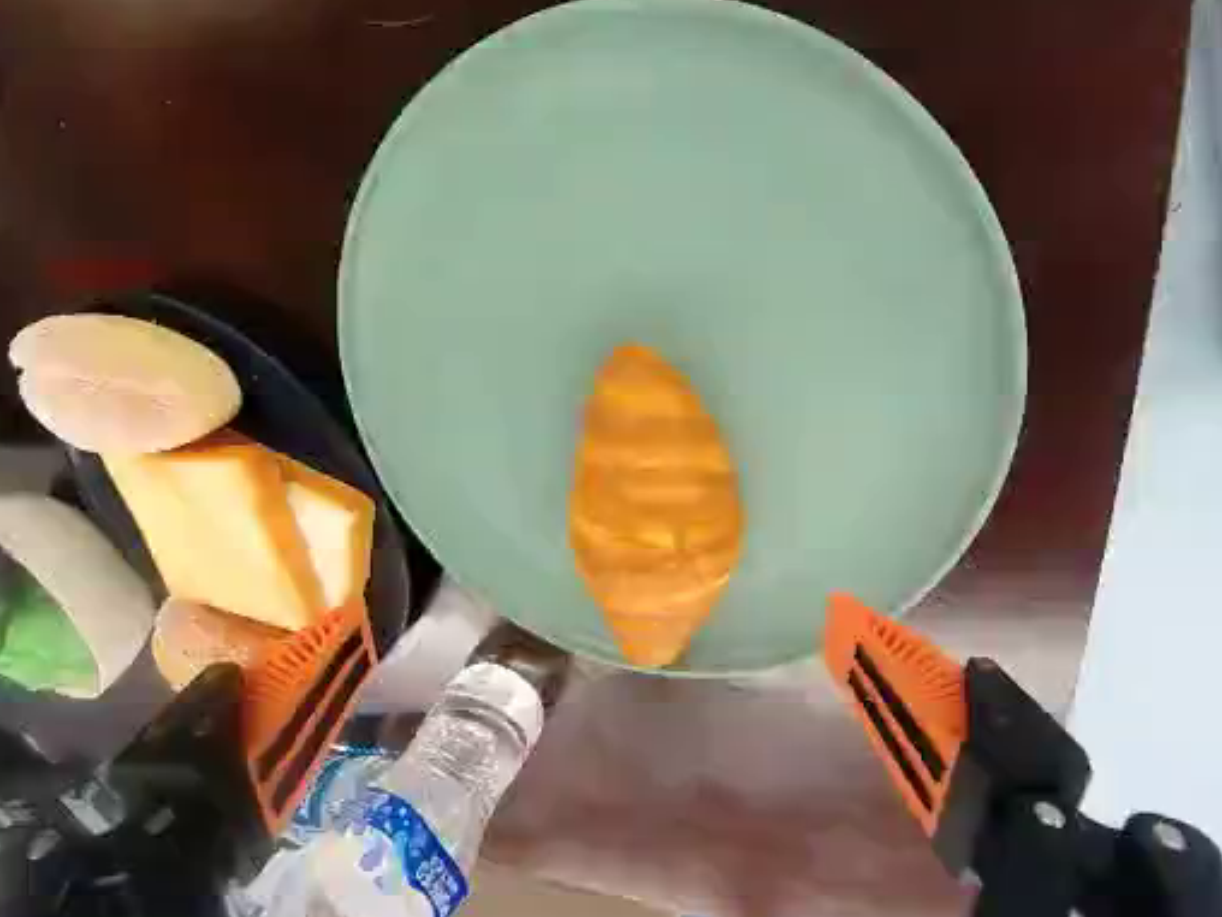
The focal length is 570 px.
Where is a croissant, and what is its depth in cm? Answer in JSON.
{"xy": [653, 509], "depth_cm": 20.2}
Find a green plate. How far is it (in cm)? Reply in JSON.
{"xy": [840, 256], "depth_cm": 17.6}
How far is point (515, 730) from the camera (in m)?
0.325
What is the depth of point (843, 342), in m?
0.188
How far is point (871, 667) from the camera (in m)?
0.149
